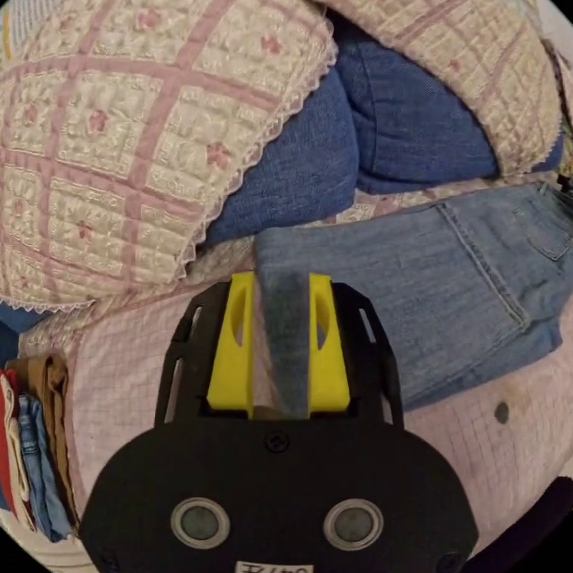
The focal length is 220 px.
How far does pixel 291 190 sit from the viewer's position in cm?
31.4

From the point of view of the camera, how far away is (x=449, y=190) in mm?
395

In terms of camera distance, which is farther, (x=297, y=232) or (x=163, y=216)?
(x=297, y=232)

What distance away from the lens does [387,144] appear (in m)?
0.326

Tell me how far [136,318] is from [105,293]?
8.7 cm

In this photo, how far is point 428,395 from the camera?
22.0 centimetres

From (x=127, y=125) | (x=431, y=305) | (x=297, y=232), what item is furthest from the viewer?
(x=297, y=232)

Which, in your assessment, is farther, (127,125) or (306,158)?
(306,158)

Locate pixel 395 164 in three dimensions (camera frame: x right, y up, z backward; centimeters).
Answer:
(21.7, 23.5, -35.4)

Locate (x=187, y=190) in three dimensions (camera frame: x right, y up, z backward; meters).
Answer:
(-0.134, 0.129, -0.255)

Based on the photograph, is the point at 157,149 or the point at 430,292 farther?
the point at 430,292

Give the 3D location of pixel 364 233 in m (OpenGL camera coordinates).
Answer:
(0.140, 0.094, -0.365)

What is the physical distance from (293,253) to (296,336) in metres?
0.139

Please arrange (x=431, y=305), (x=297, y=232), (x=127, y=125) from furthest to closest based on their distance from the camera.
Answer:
1. (x=297, y=232)
2. (x=431, y=305)
3. (x=127, y=125)

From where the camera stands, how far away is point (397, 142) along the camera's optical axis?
31.8 centimetres

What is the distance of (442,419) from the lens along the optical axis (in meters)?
0.201

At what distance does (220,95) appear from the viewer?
0.646ft

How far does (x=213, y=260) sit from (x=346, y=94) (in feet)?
1.275

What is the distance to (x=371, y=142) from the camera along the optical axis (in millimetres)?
333

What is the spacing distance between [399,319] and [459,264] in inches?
6.44

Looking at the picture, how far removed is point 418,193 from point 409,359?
0.364m

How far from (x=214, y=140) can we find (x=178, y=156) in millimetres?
51

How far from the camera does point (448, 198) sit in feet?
1.264
